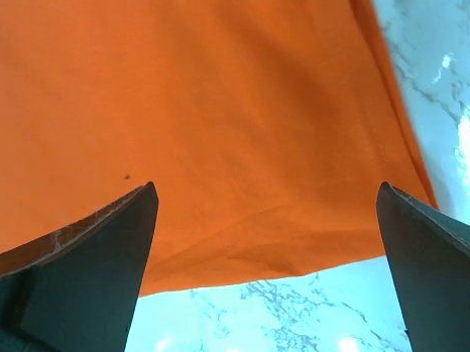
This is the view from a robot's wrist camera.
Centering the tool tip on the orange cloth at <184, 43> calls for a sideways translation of 0.044 m left.
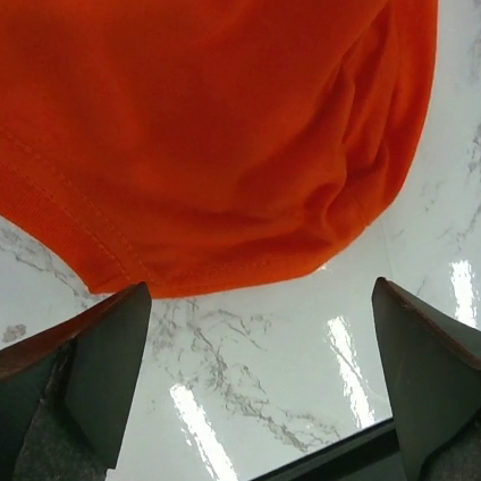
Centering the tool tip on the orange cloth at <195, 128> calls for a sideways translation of 0.024 m left.
